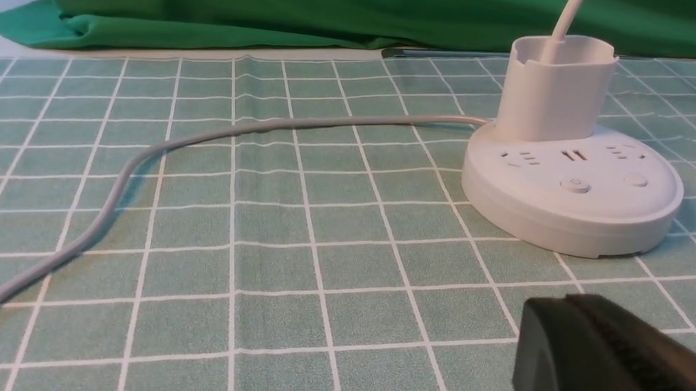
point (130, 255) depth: 13.8 inches
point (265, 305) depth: 12.9 inches
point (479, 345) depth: 12.4 inches
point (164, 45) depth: 23.4 inches
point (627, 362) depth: 3.8 inches
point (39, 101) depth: 19.4 inches
